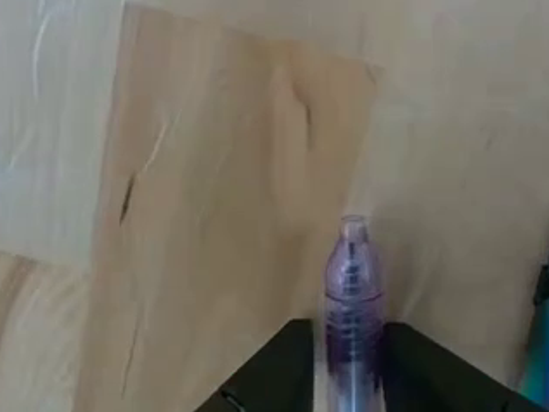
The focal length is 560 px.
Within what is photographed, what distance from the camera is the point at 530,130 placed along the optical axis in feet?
0.317

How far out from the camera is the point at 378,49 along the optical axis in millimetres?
95

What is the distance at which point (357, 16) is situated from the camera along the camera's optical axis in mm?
93

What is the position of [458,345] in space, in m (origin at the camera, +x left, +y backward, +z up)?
(-0.036, -0.108, -0.028)

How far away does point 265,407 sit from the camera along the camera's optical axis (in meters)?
0.068

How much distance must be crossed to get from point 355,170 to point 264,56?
25 millimetres

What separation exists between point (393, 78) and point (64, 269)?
2.72 inches

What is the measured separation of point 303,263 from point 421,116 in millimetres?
34

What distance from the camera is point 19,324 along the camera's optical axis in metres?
0.110

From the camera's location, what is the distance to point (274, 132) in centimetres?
9.8

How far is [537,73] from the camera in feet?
0.309

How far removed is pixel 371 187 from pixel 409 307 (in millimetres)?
25

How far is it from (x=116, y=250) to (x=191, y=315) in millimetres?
19

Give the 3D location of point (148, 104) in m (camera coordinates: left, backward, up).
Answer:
(0.021, -0.098, 0.017)

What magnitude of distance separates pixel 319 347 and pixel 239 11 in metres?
0.062

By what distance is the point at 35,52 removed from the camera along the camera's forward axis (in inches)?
3.81

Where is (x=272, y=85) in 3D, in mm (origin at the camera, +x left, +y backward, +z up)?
(0, -97, 20)

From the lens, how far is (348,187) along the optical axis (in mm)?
101
